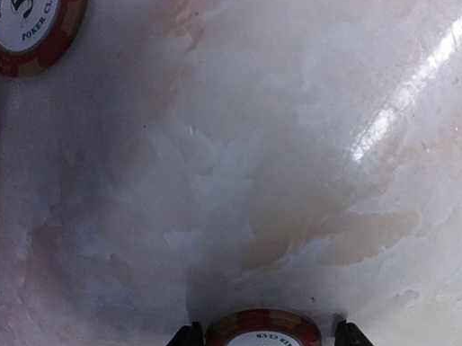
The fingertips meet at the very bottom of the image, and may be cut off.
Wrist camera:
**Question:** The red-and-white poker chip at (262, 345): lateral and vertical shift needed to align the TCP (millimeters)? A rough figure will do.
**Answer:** left by 2 millimetres and down by 2 millimetres

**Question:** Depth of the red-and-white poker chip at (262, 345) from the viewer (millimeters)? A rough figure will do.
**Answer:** 94 millimetres

